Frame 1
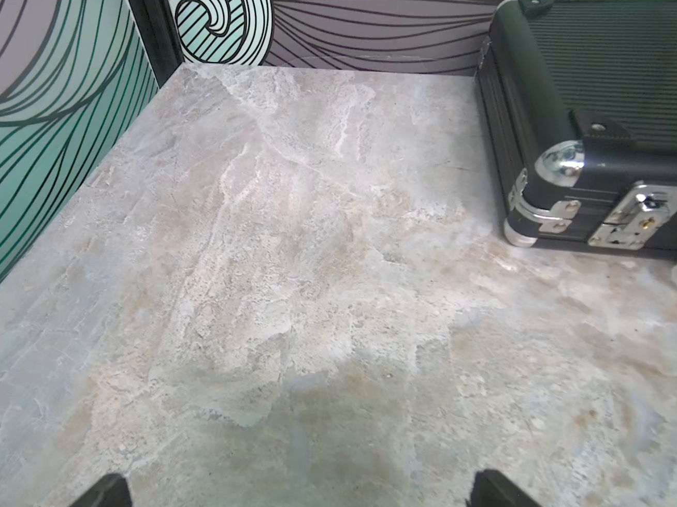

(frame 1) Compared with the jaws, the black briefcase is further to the right in the image.
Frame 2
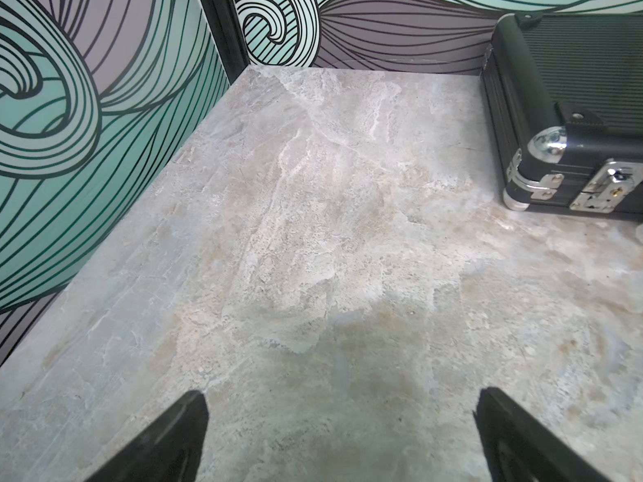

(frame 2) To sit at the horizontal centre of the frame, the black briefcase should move left.
